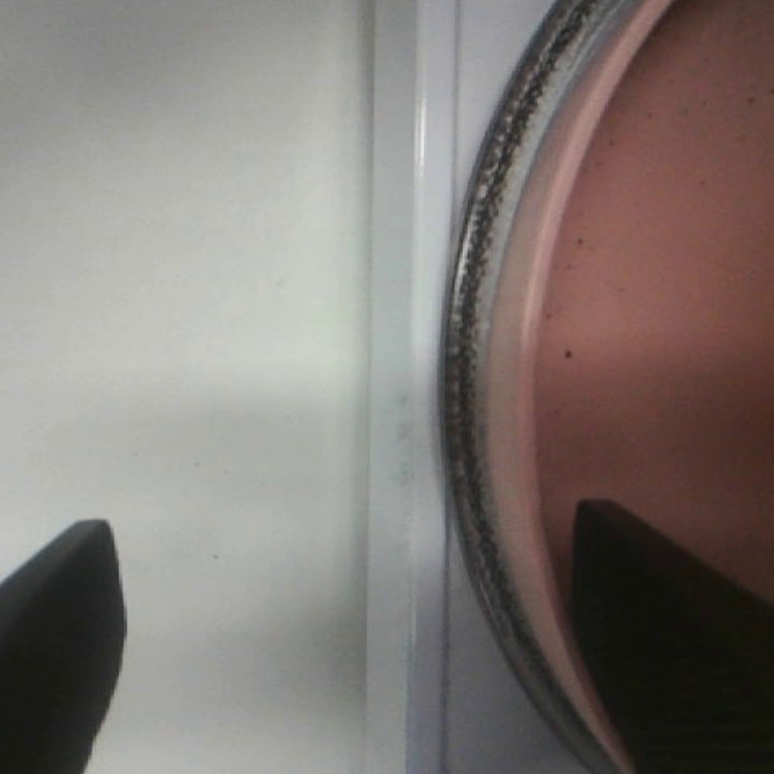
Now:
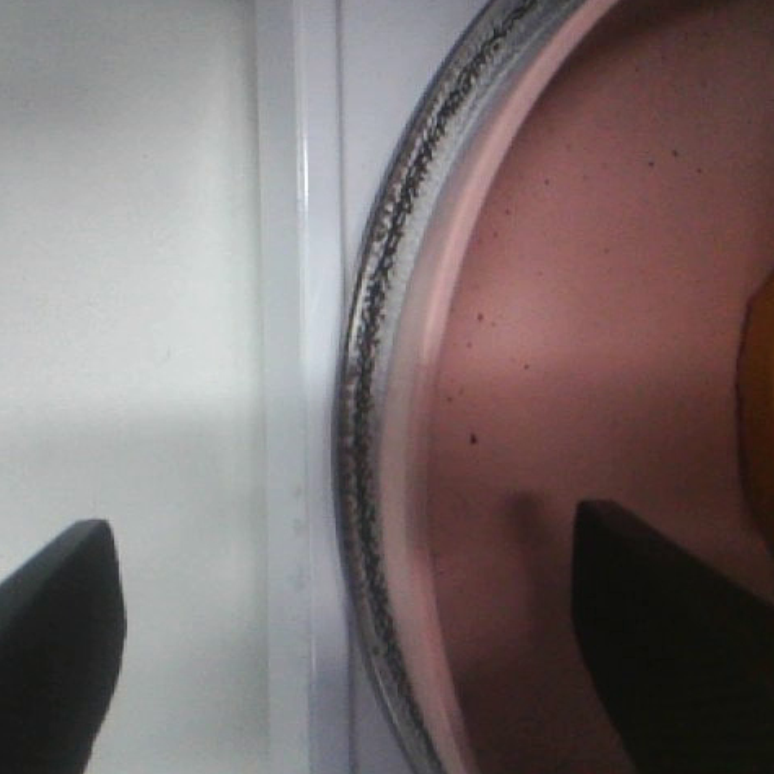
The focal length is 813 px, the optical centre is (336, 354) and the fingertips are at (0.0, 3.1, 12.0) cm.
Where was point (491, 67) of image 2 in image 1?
[601, 6]
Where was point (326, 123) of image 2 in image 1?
[443, 58]
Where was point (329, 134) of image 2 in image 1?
[446, 70]
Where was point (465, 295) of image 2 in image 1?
[570, 226]
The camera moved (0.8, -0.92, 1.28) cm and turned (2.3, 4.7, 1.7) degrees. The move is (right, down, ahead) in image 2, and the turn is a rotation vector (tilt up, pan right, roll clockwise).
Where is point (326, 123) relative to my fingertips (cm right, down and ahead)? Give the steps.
Same point in image 1: (443, 58)
Lens distortion: small
With the camera's turn undone = (443, 58) rotated by (-2.3, -4.7, -1.7) degrees = (367, 94)
Shift in x = 367 - 326 = 41 px
Pixels from centre = 367 - 336 = 31 px
Depth = (focal length * move right - pixels from centre * move ahead) / shift = (813 * 0.8 - 31 * 1.28) / 41 = (650.4 - 39.68) / 41 = 610.72 / 41 = 14.9 cm
Right of the camera = (x - centre x) * depth / focal length = (326 - 336) * 14.9 / 813 = -0.2 cm
Down from the camera = (y - centre y) * depth / focal length = (123 - 354) * 14.9 / 813 = -4.2 cm
From the fingertips = (right, down, depth) - fingertips = (-0.2, -4.2, 14.9) - (0.0, 3.1, 12.0) = (-0.2, -7.3, 2.9) cm
Is that point where the fingertips would close? no
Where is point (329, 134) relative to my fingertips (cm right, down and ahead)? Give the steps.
Same point in image 1: (446, 70)
Lens distortion: small
With the camera's turn undone = (446, 70) rotated by (-2.3, -4.7, -1.7) degrees = (370, 106)
Shift in x = 370 - 329 = 41 px
Pixels from centre = 370 - 336 = 34 px
Depth = (focal length * move right - pixels from centre * move ahead) / shift = (813 * 0.8 - 34 * 1.28) / 41 = (650.4 - 43.52) / 41 = 606.88 / 41 = 14.8 cm
Right of the camera = (x - centre x) * depth / focal length = (329 - 336) * 14.8 / 813 = -0.1 cm
Down from the camera = (y - centre y) * depth / focal length = (134 - 354) * 14.8 / 813 = -4.0 cm
From the fingertips = (right, down, depth) - fingertips = (-0.1, -4.0, 14.8) - (0.0, 3.1, 12.0) = (-0.1, -7.1, 2.8) cm
Is that point where the fingertips would close? no
